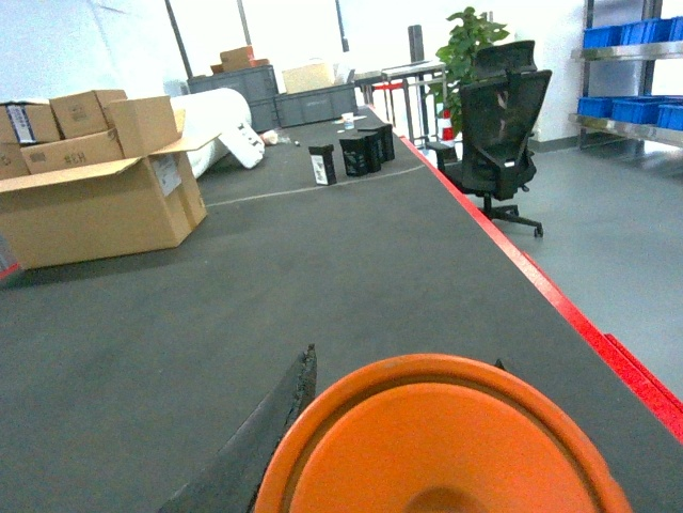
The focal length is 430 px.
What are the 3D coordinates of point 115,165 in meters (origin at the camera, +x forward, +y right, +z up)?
(1.009, -0.553, 0.239)

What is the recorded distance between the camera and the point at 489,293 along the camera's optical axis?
72.2cm

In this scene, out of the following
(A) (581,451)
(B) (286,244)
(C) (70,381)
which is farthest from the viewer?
(B) (286,244)

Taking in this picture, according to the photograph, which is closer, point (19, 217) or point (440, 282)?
point (440, 282)

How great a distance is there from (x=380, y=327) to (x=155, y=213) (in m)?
0.735

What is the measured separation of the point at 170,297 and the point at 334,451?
90.6cm

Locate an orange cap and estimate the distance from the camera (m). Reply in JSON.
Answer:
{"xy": [438, 450], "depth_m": 0.072}

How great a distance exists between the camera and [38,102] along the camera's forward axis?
0.971 meters

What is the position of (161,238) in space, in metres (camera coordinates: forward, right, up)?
(1.143, -0.502, 0.073)

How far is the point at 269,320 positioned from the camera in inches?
29.76

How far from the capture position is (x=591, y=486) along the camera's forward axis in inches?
2.50

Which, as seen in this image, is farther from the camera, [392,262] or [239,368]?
[392,262]

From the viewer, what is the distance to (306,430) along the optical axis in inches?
2.81

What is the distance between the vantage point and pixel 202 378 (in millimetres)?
635

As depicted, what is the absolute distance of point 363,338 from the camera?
0.664 meters

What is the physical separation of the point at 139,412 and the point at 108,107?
0.780m

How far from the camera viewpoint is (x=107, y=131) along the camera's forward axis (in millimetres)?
1068

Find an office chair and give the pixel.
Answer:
(496, 128)

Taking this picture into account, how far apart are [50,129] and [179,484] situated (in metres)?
1.013
